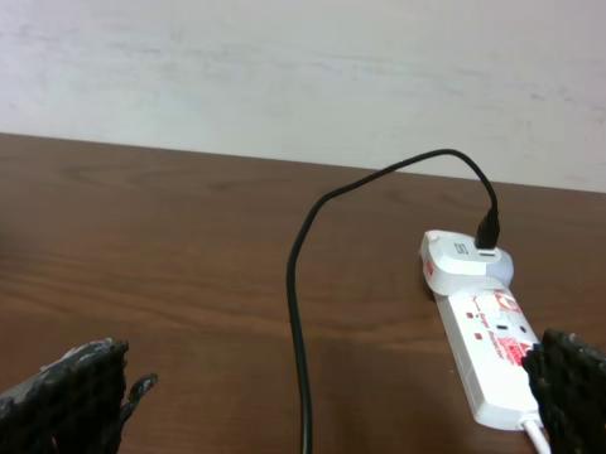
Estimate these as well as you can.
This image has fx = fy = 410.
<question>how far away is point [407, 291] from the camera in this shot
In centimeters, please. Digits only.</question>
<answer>37.7</answer>
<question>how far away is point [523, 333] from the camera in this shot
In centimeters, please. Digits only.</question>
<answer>30.8</answer>
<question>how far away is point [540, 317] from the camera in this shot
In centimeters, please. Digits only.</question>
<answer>35.8</answer>
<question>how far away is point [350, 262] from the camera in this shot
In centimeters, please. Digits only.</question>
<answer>41.0</answer>
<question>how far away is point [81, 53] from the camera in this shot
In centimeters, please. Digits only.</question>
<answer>56.3</answer>
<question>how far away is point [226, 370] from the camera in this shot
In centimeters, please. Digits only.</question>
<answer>29.2</answer>
